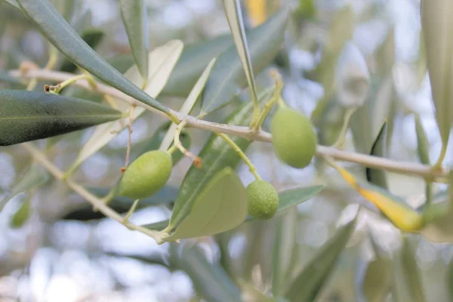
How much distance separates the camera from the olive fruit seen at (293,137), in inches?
Maybe 7.1 inches.

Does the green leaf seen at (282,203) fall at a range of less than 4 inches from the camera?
no

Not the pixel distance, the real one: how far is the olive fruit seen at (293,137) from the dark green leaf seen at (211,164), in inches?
Estimated: 1.2 inches.

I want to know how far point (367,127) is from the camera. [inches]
The depth is 10.5 inches.

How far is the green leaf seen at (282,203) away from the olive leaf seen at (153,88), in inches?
approx 2.2 inches

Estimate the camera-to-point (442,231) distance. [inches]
That's 6.6 inches.

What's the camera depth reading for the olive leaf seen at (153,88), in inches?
Roughly 8.4 inches from the viewpoint.

